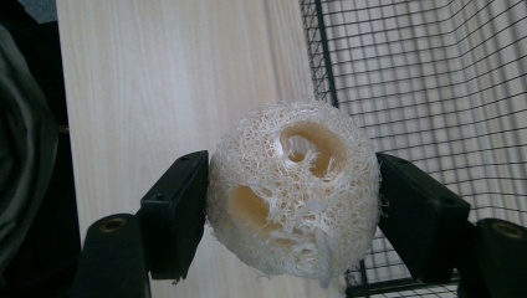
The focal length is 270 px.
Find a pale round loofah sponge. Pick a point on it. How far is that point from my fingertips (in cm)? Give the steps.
Where the fingertips would meet: at (284, 164), depth: about 11.2 cm
Pale round loofah sponge: at (295, 178), depth: about 8.2 cm
Ahead = object depth - fingertip depth = 8.2 - 11.2 = -3.0 cm
Right of the fingertips: about 0.1 cm
Down from the fingertips: about 0.2 cm
Total distance = sqrt(ahead^2 + right^2 + down^2) = sqrt((-3.0)^2 + 0.1^2 + 0.2^2) = 3.0 cm
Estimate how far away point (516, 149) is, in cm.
25.1
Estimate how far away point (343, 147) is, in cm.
8.5
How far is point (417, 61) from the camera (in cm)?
26.2
